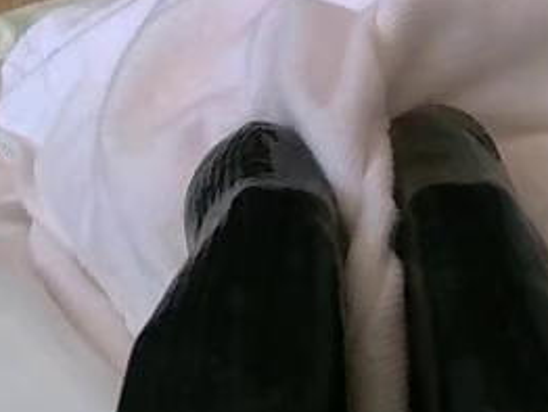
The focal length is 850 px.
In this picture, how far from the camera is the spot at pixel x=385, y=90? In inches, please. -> approximately 3.5 in
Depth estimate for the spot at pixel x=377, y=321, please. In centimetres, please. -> approximately 7.2 cm
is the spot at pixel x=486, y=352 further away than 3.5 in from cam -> nope
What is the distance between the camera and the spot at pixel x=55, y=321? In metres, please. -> approximately 0.151 m
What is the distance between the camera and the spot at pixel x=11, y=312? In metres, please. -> approximately 0.161 m
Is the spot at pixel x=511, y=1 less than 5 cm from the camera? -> nope
